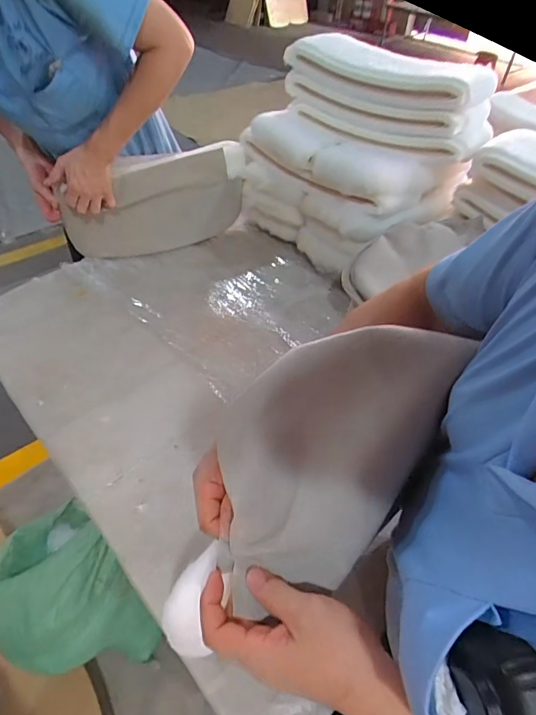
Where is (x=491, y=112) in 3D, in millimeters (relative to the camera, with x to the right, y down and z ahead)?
(502, -552, 951)

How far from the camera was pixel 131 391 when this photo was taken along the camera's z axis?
788 mm

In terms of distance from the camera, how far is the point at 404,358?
14.41 inches

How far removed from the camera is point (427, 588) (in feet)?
0.885

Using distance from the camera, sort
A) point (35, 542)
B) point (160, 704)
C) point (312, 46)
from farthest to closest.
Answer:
point (160, 704)
point (312, 46)
point (35, 542)

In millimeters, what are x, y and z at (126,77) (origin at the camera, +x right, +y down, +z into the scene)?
(-277, -547, 827)

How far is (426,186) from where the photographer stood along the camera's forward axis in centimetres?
96.1

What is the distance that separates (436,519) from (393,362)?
131 mm

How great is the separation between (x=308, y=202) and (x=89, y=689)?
4.231 feet

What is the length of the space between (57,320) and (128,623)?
0.727 meters

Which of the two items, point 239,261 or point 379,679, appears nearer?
point 379,679

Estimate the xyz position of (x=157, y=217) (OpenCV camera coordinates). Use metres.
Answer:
(-0.270, -0.341, 1.032)

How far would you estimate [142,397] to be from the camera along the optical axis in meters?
0.778

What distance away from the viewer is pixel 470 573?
249 millimetres

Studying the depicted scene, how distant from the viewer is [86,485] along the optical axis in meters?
0.662

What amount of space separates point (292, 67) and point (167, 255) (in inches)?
21.55

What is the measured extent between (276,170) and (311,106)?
172 mm

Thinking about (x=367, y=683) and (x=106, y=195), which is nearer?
(x=367, y=683)

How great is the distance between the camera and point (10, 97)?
77.6cm

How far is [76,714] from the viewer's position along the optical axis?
39.17 inches

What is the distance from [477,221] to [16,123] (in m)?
0.984

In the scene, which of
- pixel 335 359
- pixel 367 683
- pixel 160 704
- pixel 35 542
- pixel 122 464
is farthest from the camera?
pixel 160 704

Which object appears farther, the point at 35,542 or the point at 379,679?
the point at 35,542
